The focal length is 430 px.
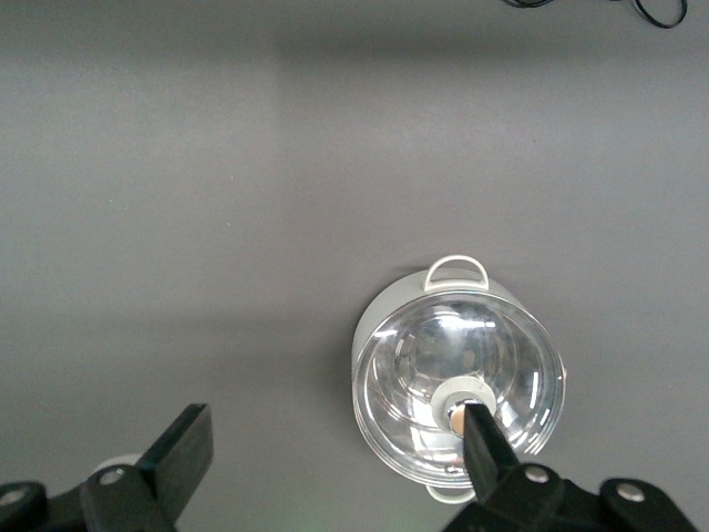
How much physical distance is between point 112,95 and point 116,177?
10.5cm

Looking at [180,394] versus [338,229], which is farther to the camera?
[180,394]

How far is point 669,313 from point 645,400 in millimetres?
135

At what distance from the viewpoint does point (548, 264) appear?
588 mm

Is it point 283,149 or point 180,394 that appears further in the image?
point 180,394

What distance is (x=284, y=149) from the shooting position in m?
0.565

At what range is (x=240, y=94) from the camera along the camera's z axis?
553 mm

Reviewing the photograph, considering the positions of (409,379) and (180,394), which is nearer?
(409,379)

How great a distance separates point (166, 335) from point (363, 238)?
1.034 ft

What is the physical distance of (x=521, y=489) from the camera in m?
0.110

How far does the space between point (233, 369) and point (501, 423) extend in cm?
37.2

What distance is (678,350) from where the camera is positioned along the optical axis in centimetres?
60.8

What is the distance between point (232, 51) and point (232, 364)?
424 millimetres

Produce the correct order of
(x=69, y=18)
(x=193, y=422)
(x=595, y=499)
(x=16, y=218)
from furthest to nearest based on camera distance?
(x=16, y=218)
(x=69, y=18)
(x=193, y=422)
(x=595, y=499)

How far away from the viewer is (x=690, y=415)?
0.626 metres

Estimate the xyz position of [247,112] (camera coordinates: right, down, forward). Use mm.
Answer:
(-143, -202, 557)

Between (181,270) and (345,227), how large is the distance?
0.778 feet

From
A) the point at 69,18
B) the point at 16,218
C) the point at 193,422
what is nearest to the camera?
the point at 193,422

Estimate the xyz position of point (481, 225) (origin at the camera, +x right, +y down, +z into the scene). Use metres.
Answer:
(0.168, -0.057, 0.580)

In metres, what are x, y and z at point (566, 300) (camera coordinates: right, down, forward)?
(0.293, 0.046, 0.597)

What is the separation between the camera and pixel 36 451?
2.125ft

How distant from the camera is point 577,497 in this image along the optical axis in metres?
0.115

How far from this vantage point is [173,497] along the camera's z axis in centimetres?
12.9
